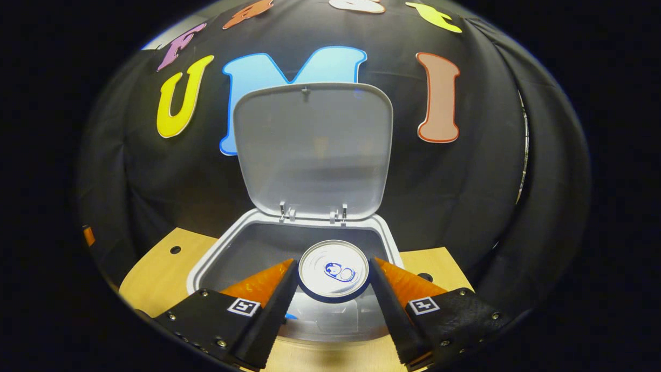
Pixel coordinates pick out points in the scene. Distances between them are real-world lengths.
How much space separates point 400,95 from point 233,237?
17.59 inches

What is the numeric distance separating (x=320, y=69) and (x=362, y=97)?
0.236 meters

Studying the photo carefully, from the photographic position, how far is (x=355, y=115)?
16.9 cm

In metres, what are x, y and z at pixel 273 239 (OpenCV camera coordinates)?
(-0.093, 0.099, 0.259)

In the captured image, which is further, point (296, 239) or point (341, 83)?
point (296, 239)

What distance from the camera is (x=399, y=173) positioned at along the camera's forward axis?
1.365ft

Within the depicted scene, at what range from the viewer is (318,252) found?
131 millimetres

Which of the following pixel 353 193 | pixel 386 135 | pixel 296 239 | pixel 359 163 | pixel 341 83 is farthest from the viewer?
pixel 296 239

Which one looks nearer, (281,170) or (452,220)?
(281,170)

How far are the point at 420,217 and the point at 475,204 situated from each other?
0.735 ft

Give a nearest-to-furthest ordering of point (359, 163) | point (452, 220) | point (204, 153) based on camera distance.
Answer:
point (359, 163) → point (204, 153) → point (452, 220)

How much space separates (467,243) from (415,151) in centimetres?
48.7

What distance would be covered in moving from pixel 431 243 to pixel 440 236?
0.041 meters

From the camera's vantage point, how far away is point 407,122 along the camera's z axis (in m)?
0.357

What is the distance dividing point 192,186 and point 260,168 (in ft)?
1.336

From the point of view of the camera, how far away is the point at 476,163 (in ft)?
1.273

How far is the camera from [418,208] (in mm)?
457

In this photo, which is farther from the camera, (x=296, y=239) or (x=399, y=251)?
(x=399, y=251)

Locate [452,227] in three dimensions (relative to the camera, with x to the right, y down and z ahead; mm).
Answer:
(430, 161, 479)

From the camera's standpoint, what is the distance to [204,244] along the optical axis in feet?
1.588

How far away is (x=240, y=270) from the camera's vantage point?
0.189 m

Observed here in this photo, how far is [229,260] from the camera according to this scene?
0.168 meters

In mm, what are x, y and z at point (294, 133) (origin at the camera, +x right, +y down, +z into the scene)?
(-41, -68, 185)
